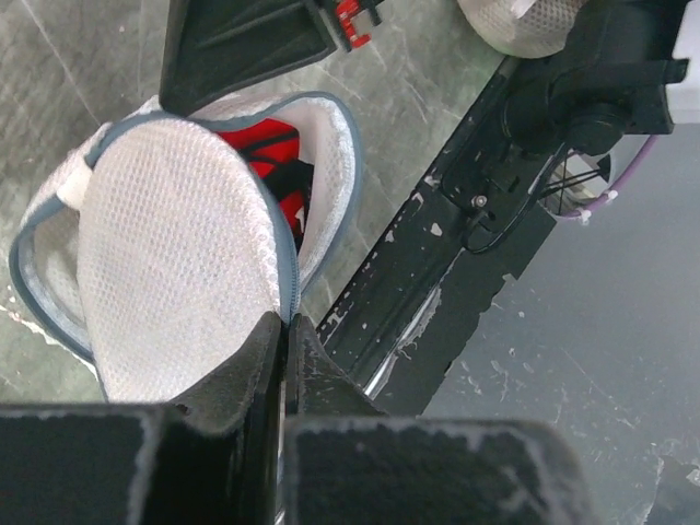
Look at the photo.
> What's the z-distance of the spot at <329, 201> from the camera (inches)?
8.3 inches
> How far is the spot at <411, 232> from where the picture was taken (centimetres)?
40.1 centimetres
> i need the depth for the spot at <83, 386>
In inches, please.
12.9 inches
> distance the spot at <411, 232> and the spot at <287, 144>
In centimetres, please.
19.6 centimetres
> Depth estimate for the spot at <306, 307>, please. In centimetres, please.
37.7 centimetres
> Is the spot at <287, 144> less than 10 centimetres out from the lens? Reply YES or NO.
NO
